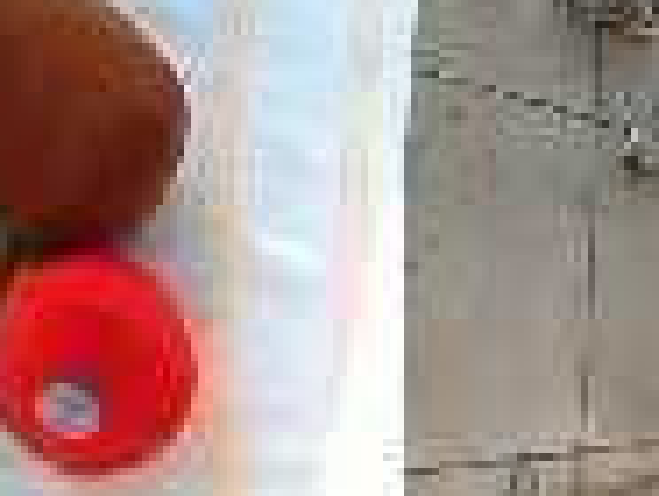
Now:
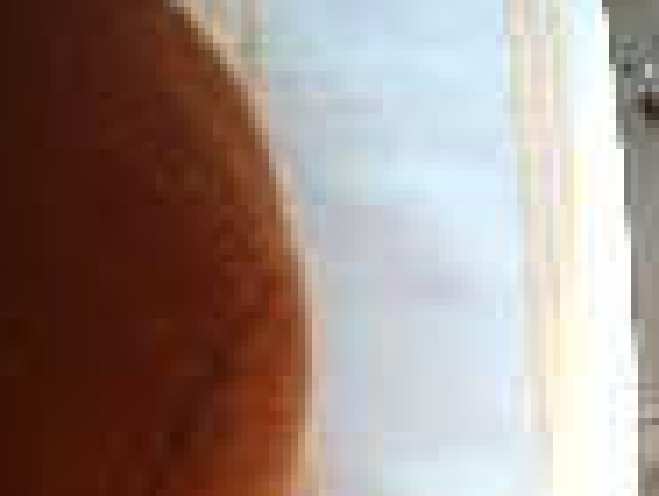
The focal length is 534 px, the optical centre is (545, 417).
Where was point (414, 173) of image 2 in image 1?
[294, 120]
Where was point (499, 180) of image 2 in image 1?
[333, 128]
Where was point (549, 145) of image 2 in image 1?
[362, 116]
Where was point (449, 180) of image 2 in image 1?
[309, 125]
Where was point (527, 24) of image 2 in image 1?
[361, 63]
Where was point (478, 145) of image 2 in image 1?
[326, 112]
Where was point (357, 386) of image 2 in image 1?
[253, 197]
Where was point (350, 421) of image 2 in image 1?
[247, 210]
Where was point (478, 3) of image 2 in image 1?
[337, 53]
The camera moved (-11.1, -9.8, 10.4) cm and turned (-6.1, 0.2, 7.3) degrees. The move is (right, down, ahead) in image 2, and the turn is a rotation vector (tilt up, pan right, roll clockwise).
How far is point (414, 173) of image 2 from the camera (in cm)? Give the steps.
Match in image 1: (294, 120)
Lens distortion: too large to triangulate
Depth ≈ 9.4 cm
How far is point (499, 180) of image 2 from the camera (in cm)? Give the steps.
Match in image 1: (333, 128)
Lens distortion: too large to triangulate
Depth ≈ 10.5 cm
